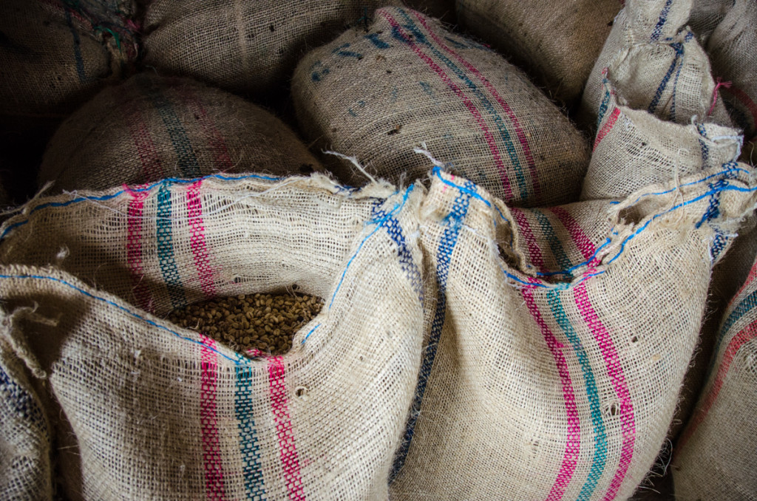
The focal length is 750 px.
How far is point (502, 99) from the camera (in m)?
1.540
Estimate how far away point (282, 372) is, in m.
1.205
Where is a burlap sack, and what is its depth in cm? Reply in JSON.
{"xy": [435, 110], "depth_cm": 149.2}
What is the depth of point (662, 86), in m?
1.436
